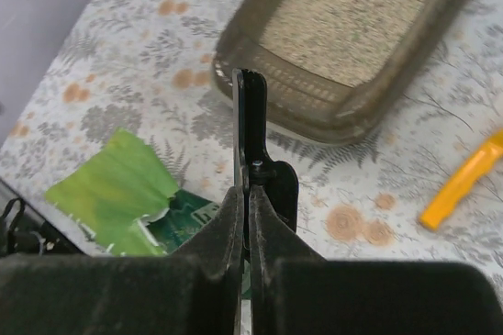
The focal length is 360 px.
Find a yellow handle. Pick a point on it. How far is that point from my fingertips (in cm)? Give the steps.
Where the fingertips would meet: pixel (248, 193), depth ~ 14.9 cm
Yellow handle: pixel (478, 165), depth ~ 37.7 cm
Forward = object depth - fingertip depth = 37.7 - 14.9 = 22.8 cm
Right of the fingertips ~ 24.0 cm
Down from the fingertips ~ 0.0 cm
Total distance = sqrt(forward**2 + right**2 + down**2) = sqrt(22.8**2 + 24.0**2 + 0.0**2) = 33.1 cm
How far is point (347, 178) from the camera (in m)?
0.461
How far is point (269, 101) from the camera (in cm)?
44.8
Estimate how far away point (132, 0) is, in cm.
76.2
